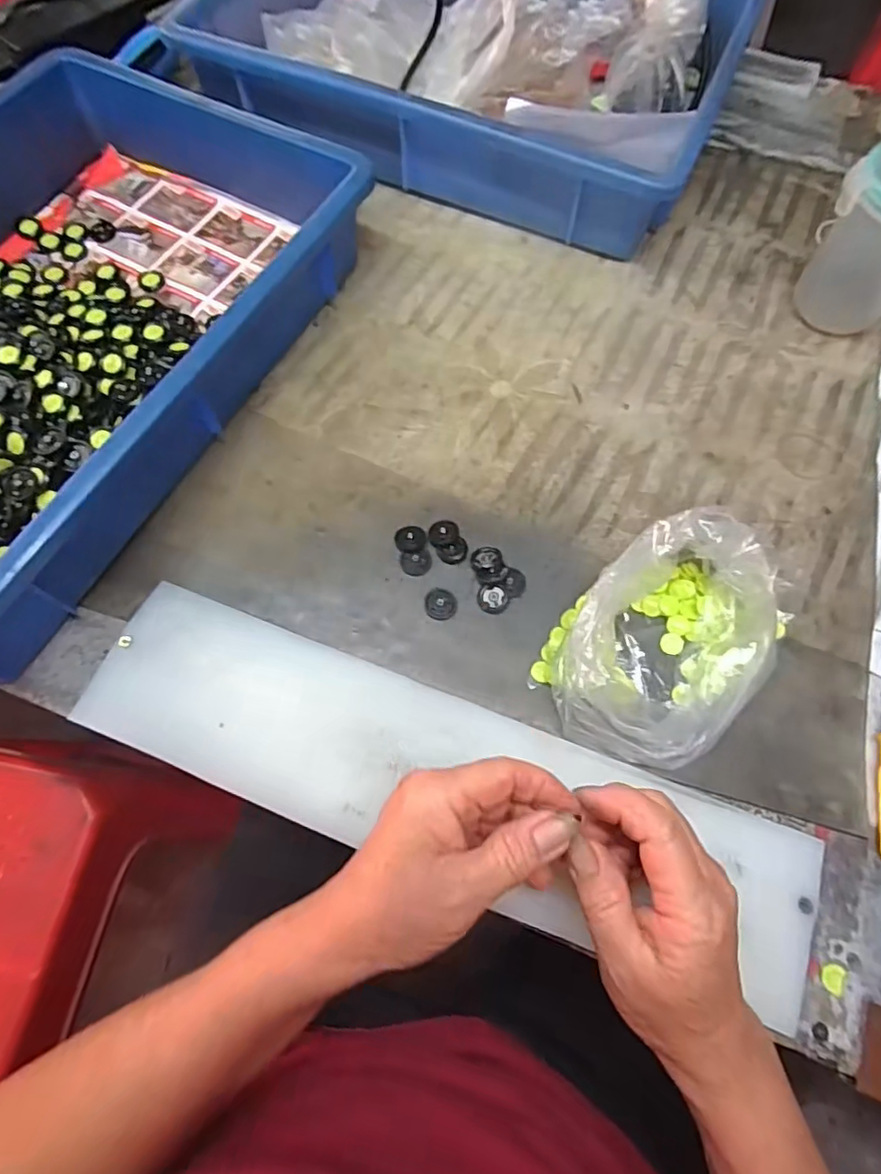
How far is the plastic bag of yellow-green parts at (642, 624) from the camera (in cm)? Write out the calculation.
Edges: (752, 530), (564, 737)
True size ~ 15.7 cm
Size in pixels = sqrt((752 - 564)**2 + (737 - 530)**2) = 280 px
Focal length ~ 590 px
Distance from the camera = focal length * true size / size in pixels = 590 * 15.7 / 280 = 33.1 cm
